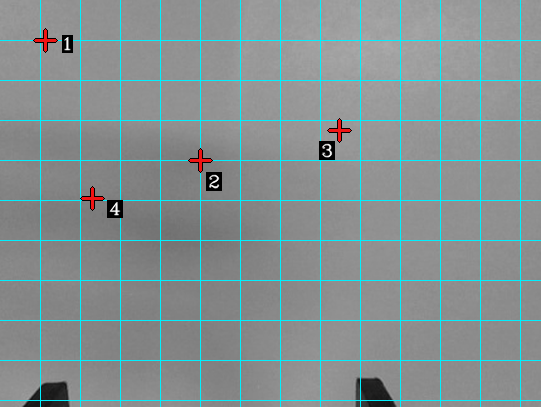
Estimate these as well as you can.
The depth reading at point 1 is 22.3in.
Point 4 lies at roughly 24.1in from the camera.
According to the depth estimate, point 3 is 22.8in from the camera.
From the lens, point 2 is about 23.4in away.
